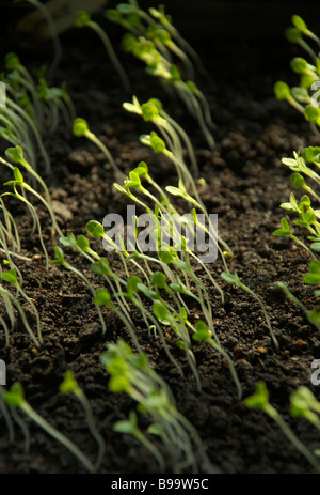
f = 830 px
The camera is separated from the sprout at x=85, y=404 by 12.5 inches.
